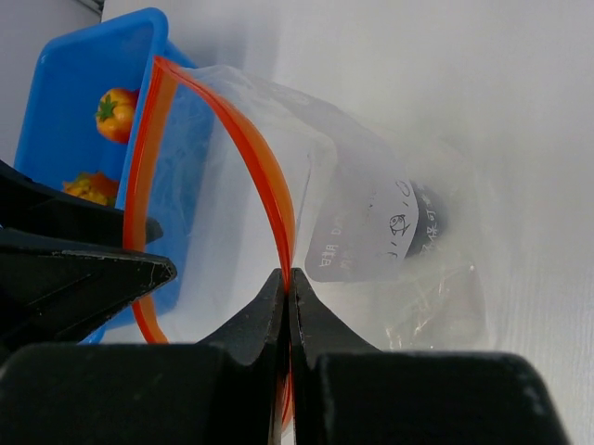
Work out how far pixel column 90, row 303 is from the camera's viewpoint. 7.1 inches.
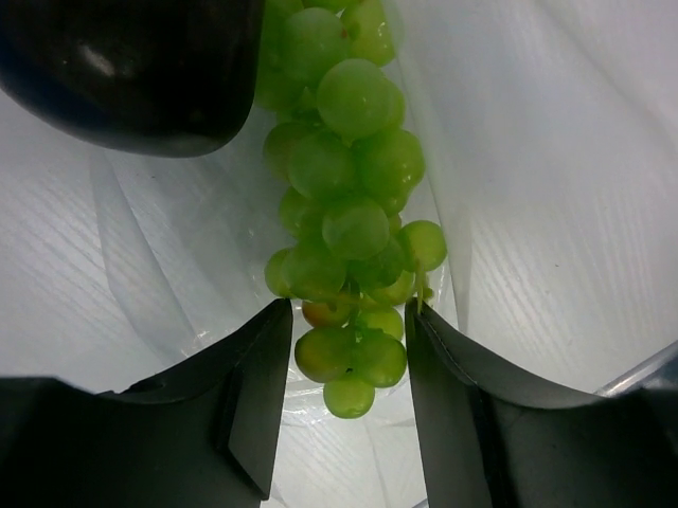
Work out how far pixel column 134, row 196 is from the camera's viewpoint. 5.6 inches.
